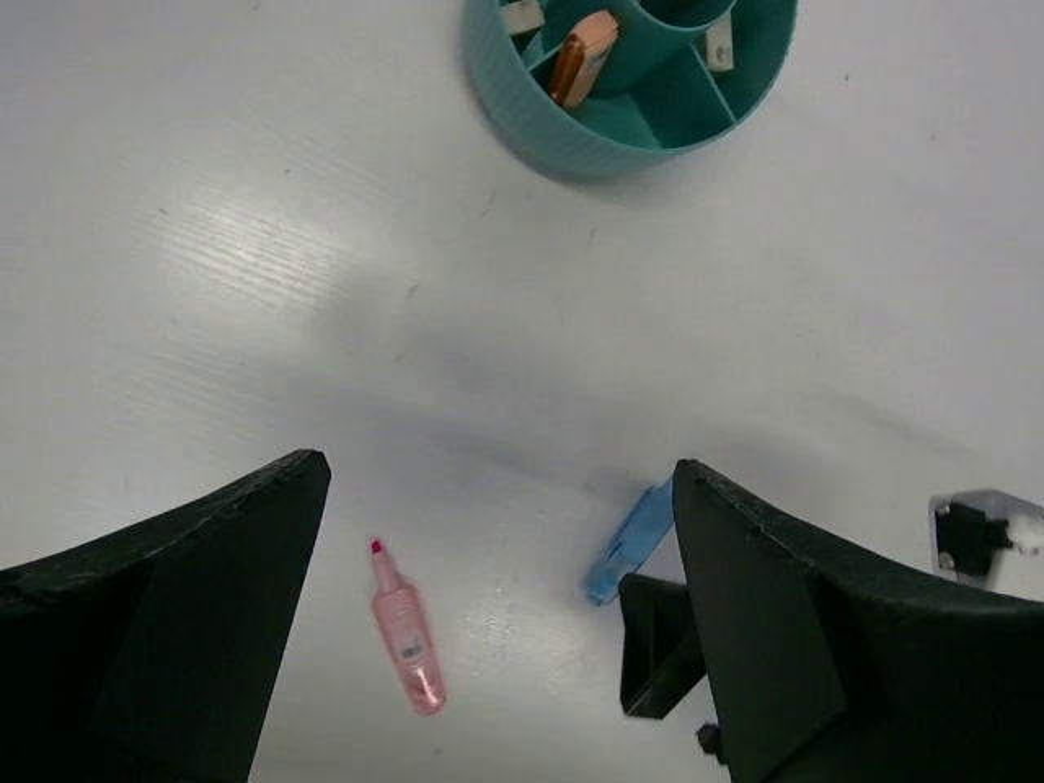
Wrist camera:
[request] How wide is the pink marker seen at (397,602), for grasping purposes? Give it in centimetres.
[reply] About 2.6 cm.
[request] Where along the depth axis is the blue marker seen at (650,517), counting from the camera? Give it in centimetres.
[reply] About 41.0 cm.
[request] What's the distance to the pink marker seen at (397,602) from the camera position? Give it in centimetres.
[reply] About 37.6 cm.
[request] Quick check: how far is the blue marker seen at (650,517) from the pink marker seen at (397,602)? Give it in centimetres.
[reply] About 16.5 cm.
